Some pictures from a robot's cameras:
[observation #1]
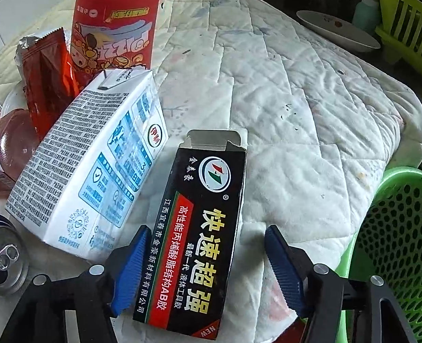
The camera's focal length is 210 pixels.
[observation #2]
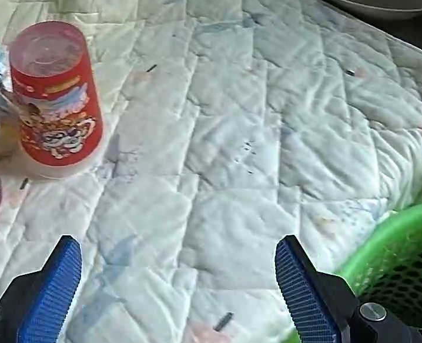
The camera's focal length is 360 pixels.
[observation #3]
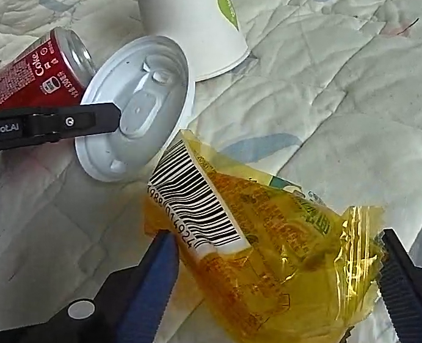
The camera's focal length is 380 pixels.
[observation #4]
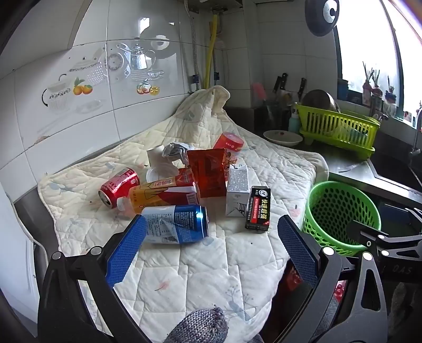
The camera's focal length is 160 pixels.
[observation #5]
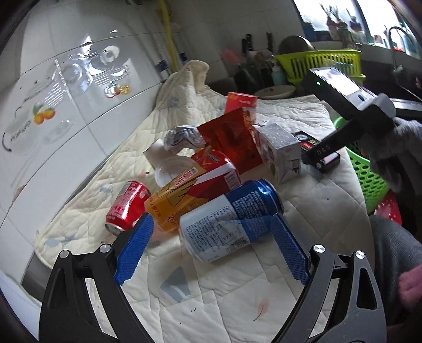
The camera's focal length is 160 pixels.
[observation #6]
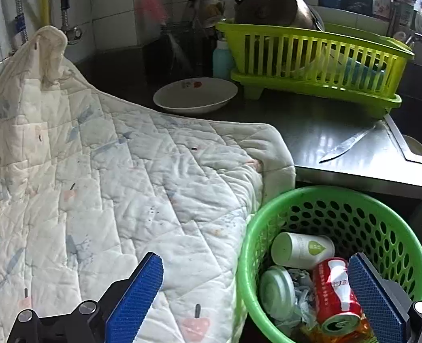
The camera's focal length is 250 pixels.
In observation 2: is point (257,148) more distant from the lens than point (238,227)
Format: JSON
{"answer": true}
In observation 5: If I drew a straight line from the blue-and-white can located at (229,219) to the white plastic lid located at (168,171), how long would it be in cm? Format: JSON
{"answer_cm": 21.7}
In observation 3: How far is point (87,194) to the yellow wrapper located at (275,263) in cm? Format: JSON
{"answer_cm": 15.9}
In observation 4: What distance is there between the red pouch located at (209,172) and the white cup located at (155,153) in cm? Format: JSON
{"answer_cm": 17.0}
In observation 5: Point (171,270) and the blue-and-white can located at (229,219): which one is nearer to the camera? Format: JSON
{"answer": "blue-and-white can located at (229,219)"}
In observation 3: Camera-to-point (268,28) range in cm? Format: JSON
{"answer_cm": 26.7}
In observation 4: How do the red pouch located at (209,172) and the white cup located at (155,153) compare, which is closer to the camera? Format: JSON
{"answer": "red pouch"}
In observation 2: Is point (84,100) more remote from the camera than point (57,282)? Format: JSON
{"answer": true}
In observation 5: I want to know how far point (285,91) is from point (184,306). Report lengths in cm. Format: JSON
{"answer_cm": 77.2}
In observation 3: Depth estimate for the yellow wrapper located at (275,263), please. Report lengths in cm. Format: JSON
{"answer_cm": 10.4}
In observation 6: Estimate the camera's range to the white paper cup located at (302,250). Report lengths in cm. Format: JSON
{"answer_cm": 34.0}
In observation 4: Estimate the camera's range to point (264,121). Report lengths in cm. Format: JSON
{"answer_cm": 86.5}
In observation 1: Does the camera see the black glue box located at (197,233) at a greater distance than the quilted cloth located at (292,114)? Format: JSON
{"answer": false}
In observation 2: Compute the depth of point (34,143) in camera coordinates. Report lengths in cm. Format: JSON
{"answer_cm": 26.3}
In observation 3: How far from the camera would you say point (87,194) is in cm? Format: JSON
{"answer_cm": 22.9}
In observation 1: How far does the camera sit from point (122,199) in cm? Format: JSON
{"answer_cm": 11.5}
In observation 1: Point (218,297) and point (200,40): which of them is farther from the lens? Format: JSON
{"answer": "point (200,40)"}
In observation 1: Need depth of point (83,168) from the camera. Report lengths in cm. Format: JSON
{"answer_cm": 7.7}
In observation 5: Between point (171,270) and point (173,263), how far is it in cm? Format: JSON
{"answer_cm": 1.2}
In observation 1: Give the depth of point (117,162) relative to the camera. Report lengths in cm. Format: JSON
{"answer_cm": 10.2}
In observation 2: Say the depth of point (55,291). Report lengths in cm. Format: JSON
{"answer_cm": 9.1}
